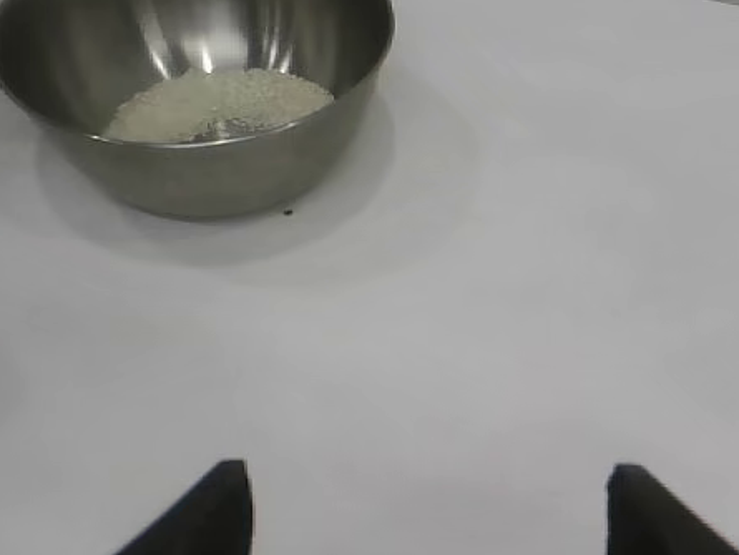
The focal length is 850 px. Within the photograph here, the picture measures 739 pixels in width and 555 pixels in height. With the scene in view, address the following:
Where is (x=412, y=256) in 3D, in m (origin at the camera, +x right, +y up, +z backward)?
(0.023, 0.011, -0.455)

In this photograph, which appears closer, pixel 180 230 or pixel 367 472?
pixel 367 472

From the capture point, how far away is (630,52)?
583mm

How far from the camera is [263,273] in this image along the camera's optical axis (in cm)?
44.9

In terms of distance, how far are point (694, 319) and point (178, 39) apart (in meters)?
0.35

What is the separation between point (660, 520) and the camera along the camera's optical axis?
0.324 feet

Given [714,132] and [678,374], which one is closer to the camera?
[678,374]

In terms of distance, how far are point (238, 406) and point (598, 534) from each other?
0.553 feet

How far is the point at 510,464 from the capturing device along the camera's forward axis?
14.53 inches

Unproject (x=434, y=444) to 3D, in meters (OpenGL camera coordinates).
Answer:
(0.029, -0.075, -0.377)

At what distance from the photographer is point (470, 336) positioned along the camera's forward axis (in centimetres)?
41.8

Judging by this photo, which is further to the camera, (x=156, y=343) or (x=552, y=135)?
(x=552, y=135)

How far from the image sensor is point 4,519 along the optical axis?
14.17 inches

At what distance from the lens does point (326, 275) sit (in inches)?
17.61

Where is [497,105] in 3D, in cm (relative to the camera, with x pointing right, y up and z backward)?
(8.2, 11.0, -54.5)

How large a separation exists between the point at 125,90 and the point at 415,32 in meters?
0.20

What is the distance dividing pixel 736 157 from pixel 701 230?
0.239ft

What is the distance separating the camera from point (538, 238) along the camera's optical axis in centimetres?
46.2

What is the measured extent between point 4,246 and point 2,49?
10.0 cm

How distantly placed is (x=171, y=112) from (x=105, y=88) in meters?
0.04

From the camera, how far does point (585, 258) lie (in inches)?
17.80
